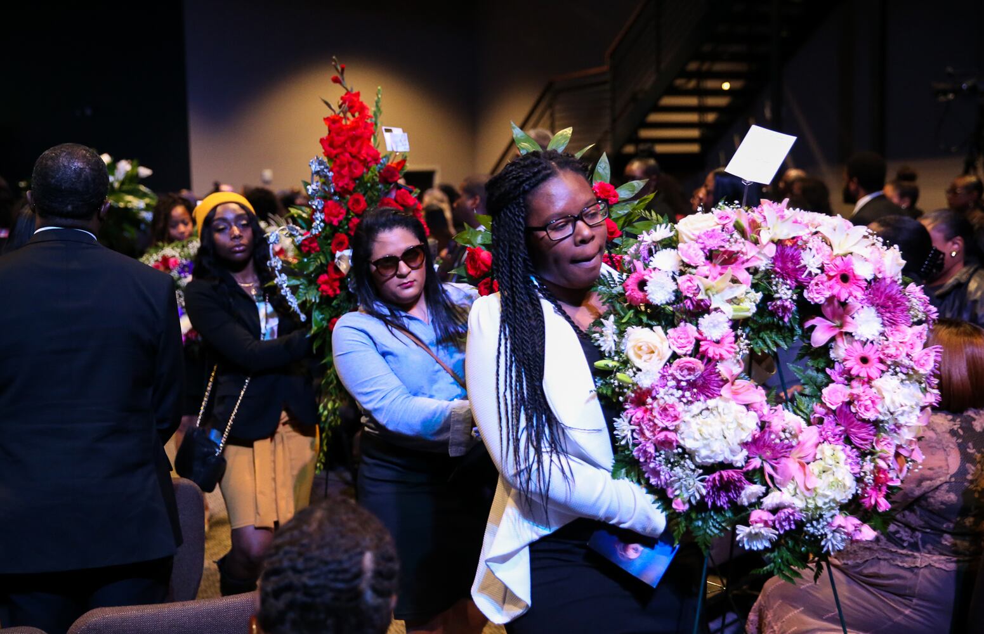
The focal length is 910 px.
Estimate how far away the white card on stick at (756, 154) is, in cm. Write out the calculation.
Endpoints: (775, 131), (745, 181)
Physical span: about 12.6 cm
Span in pixels = sqrt((775 - 745)^2 + (181 - 131)^2) = 58 px
Depth = focal length * physical span / span in pixels = 910 * 12.6 / 58 = 197.7 cm
